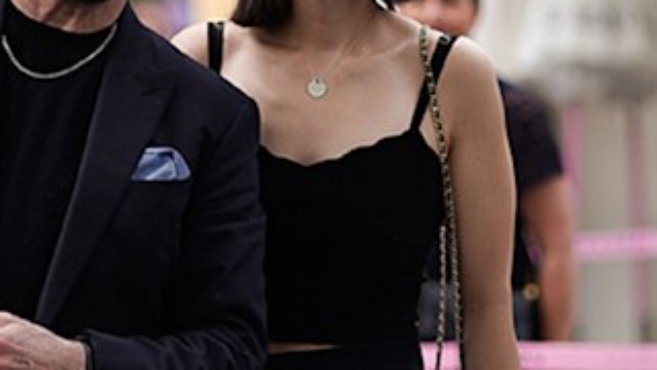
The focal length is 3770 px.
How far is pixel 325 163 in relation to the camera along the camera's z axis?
623cm

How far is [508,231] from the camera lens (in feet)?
21.3

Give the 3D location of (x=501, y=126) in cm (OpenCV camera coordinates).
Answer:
(30, -10, 643)

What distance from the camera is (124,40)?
5.75m

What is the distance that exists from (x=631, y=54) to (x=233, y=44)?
9.53 meters

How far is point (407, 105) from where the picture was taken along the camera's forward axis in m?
6.35

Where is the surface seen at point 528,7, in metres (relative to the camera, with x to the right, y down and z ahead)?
(0.84, -0.74, 15.77)

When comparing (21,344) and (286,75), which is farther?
(286,75)

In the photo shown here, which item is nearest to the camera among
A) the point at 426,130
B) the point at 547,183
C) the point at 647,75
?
the point at 426,130

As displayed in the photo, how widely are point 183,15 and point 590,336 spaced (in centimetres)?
1796

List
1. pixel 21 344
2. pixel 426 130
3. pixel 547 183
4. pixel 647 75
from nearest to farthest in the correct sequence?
1. pixel 21 344
2. pixel 426 130
3. pixel 547 183
4. pixel 647 75

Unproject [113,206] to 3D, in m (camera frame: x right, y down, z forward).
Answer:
(-0.31, 0.03, 5.48)

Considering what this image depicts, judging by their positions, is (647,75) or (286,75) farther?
(647,75)

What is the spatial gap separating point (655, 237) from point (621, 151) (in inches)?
23.2

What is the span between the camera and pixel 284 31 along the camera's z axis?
21.3ft

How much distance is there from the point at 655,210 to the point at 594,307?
27.3 inches

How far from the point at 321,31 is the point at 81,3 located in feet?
2.85

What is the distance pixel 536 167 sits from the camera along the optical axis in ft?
33.7

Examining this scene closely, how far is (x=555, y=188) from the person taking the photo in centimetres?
1034

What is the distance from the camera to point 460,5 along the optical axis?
10.5 metres

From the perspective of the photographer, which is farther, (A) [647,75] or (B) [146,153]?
(A) [647,75]

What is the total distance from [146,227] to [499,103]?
3.60ft

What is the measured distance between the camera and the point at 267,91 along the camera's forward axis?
20.9 feet
